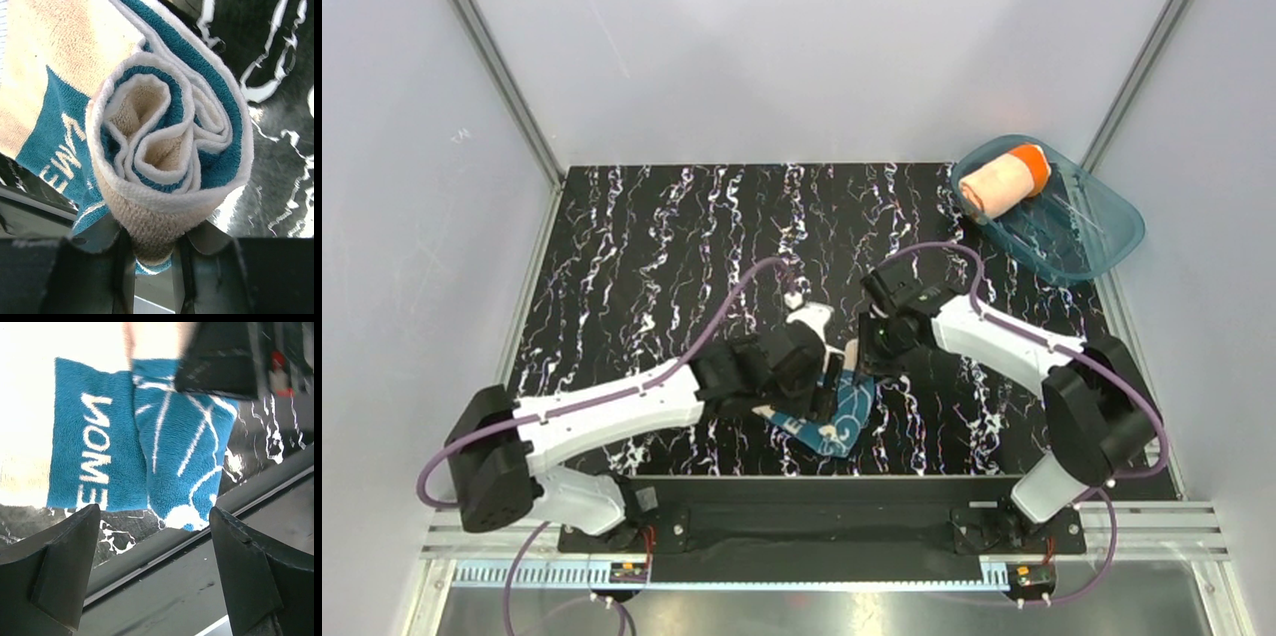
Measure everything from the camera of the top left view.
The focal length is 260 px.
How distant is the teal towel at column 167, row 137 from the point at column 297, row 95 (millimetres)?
99 millimetres.

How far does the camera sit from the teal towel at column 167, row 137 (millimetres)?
88 millimetres.

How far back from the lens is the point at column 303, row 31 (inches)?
5.0 inches.

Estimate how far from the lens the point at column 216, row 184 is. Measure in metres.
0.094 metres.

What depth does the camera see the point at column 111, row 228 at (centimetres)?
8.7 centimetres.

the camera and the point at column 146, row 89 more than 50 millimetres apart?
Yes.

